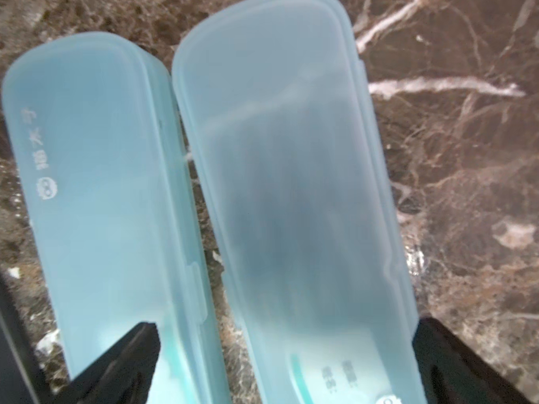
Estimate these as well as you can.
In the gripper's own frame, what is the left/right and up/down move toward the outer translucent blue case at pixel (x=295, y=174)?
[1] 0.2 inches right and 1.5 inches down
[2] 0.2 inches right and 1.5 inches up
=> [2] 0.2 inches right and 1.5 inches up
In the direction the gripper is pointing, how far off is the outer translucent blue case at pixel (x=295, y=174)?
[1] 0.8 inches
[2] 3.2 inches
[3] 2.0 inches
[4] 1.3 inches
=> [3] 2.0 inches
